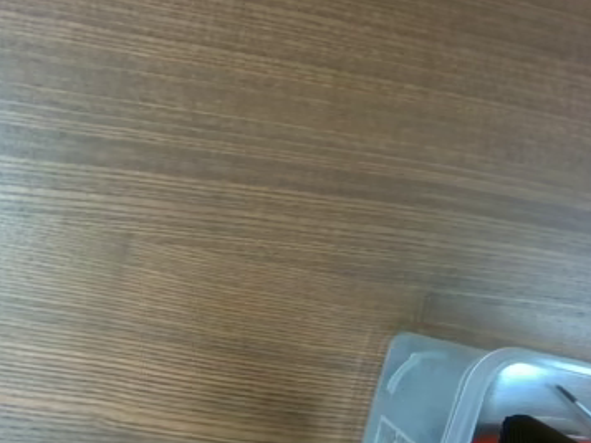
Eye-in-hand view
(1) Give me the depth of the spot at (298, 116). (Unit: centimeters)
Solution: 29.0 cm
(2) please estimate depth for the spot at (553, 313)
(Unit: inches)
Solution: 12.9 in
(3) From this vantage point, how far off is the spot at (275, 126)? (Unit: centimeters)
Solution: 28.7 cm
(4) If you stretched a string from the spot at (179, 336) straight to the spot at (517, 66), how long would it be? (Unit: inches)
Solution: 9.5 in
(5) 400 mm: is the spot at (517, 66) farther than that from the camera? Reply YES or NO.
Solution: NO
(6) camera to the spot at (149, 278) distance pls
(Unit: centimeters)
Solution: 26.9 cm
